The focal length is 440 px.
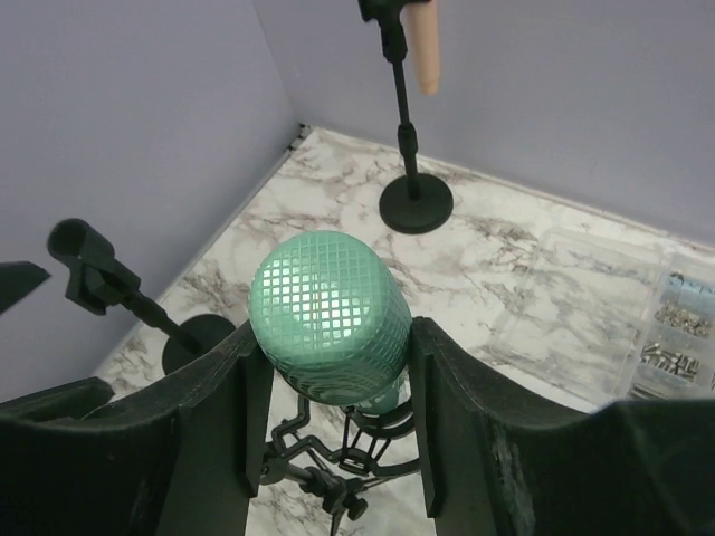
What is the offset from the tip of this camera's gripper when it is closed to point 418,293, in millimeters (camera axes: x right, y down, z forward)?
(83, 10, 434)

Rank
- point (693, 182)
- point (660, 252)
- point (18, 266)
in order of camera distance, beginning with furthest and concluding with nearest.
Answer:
point (660, 252) > point (693, 182) > point (18, 266)

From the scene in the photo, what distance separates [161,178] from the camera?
0.63m

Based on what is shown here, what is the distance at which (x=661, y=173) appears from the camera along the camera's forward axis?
507 mm

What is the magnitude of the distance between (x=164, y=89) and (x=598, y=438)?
66.9cm

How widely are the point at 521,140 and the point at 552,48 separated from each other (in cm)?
13.6

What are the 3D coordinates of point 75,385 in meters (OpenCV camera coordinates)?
(-0.110, 0.044, 0.167)

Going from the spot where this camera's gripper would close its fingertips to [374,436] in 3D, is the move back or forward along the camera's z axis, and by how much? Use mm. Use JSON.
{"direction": "forward", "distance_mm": 96}

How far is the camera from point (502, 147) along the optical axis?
0.61m

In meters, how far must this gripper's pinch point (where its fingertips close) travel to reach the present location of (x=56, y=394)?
0.11

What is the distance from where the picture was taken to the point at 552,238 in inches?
23.15

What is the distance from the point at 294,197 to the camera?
2.355 ft

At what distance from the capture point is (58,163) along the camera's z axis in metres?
0.51

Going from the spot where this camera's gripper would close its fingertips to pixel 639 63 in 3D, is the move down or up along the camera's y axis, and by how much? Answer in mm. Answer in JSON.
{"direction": "up", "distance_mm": 225}

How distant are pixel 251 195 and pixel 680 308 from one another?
0.63 metres

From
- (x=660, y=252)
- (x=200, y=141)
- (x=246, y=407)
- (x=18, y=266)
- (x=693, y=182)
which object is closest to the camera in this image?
(x=246, y=407)

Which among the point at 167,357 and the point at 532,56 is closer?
the point at 532,56

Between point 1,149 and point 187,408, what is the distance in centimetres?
53.9

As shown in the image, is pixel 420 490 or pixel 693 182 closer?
pixel 420 490

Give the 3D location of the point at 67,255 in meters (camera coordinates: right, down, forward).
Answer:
(-0.273, -0.014, 0.404)

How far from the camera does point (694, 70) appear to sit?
0.41m

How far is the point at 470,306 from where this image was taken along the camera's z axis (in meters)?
0.56

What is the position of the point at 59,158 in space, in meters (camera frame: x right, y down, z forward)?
(-0.351, -0.131, 0.506)

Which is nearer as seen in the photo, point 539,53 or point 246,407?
point 246,407

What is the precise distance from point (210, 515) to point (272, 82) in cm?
76.7

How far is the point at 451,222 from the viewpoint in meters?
0.63

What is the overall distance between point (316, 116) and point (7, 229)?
1.629 ft
